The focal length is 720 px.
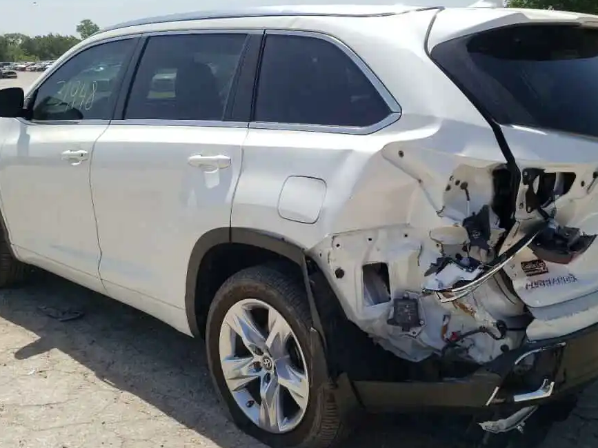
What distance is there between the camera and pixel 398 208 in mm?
2601

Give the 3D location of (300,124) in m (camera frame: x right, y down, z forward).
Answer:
(0.01, -0.42, 3.01)

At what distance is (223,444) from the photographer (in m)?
3.30

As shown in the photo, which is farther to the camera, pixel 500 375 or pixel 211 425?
pixel 211 425

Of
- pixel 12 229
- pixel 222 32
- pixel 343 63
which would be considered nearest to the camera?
pixel 343 63

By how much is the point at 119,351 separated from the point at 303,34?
7.43ft

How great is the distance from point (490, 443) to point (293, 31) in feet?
6.32

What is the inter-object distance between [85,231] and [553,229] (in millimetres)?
2616

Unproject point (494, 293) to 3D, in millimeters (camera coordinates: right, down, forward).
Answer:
(710, 252, 2602)

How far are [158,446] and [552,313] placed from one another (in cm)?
184

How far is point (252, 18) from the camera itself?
11.2 ft

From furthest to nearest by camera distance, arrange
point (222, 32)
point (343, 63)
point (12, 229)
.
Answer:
point (12, 229) → point (222, 32) → point (343, 63)

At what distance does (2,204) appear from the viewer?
486 cm

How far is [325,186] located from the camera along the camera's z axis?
2733 millimetres

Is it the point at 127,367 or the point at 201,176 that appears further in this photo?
the point at 127,367

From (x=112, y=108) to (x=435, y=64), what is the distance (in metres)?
2.06

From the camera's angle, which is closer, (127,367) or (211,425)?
(211,425)

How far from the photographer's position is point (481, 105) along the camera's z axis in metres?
2.54

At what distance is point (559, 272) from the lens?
104 inches

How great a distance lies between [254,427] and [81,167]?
1.75m

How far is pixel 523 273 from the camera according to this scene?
8.45ft

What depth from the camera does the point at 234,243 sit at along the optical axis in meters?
3.14

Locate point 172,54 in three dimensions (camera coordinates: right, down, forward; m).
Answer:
(-0.66, -0.89, 3.76)
